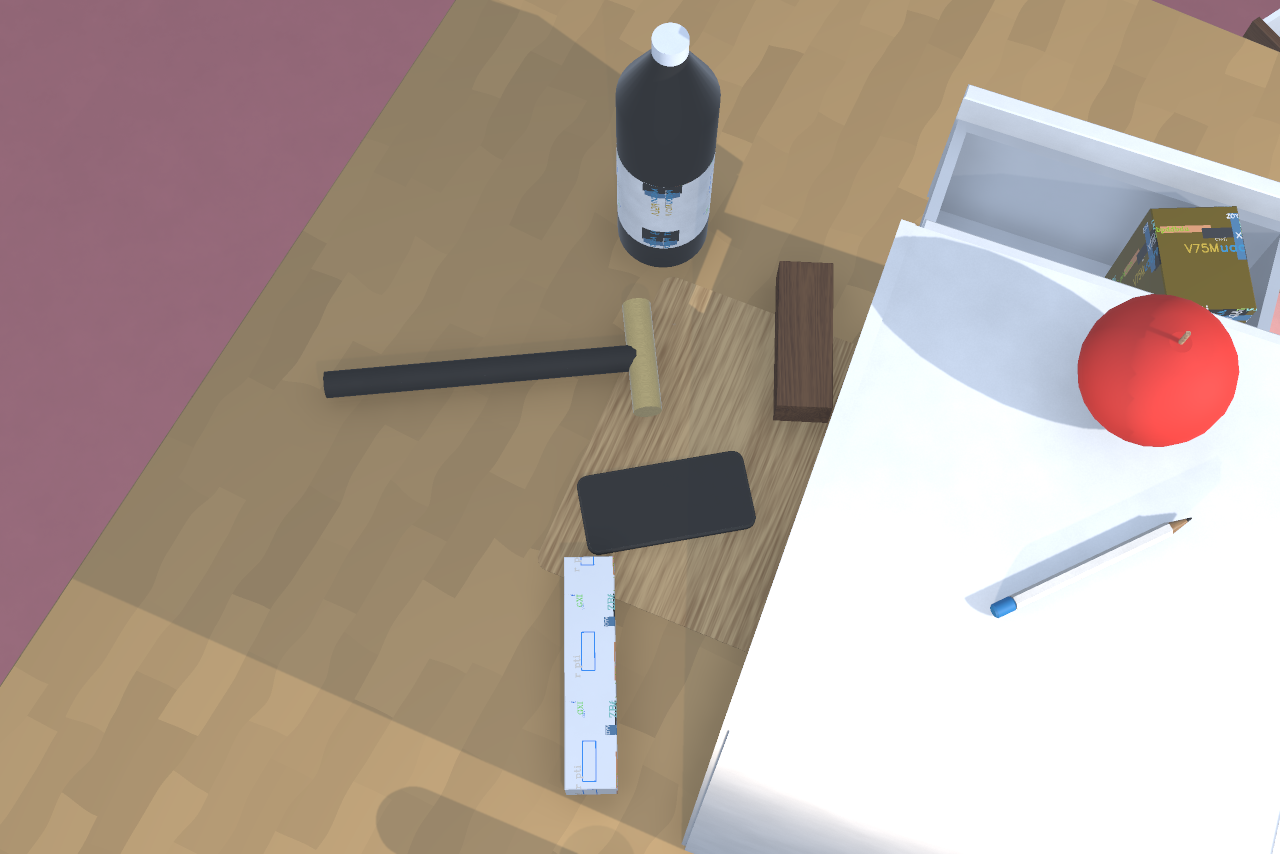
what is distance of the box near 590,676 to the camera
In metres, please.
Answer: 1.28
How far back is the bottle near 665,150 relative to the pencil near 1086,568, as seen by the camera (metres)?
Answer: 0.53
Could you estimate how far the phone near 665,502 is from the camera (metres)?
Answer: 1.36
